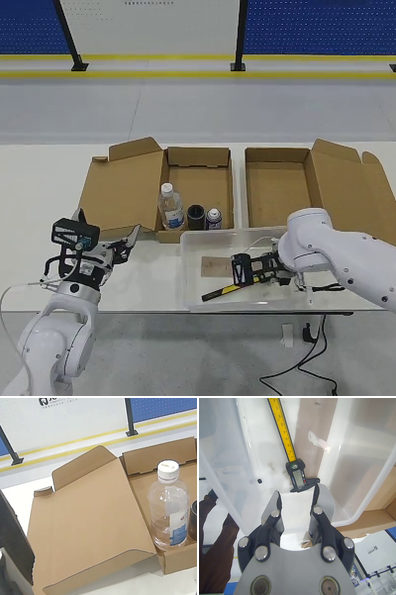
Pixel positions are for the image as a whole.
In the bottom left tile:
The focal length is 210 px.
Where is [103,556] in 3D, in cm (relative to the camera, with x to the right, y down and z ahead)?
(0.9, 10.5, 36.4)

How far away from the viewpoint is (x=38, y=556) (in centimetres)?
43.9

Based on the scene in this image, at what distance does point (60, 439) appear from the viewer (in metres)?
2.534

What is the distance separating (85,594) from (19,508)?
323 millimetres

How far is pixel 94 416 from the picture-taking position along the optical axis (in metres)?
2.390

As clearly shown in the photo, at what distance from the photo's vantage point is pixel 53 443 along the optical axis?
2.553 m

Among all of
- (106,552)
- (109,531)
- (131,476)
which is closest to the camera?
(106,552)

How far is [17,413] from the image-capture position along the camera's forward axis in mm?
2285

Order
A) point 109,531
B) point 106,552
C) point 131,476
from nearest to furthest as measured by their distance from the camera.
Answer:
point 106,552
point 109,531
point 131,476

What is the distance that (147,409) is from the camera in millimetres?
2400

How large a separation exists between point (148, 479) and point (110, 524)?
211 mm

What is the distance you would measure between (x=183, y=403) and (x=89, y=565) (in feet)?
8.511

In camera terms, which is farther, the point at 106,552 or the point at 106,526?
the point at 106,526

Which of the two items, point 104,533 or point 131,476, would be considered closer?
point 104,533

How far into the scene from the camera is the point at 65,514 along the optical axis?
0.499 m

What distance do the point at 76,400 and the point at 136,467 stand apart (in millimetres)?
1991

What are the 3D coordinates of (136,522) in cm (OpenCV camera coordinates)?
(7.0, 4.7, 37.5)

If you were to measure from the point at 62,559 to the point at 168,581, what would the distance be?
20.2cm

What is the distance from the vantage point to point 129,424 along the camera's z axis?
2.462 metres

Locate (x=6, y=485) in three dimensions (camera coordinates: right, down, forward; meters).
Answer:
(-0.958, -0.116, 2.195)

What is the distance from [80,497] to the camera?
0.516m

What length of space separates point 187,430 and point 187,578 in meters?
2.248
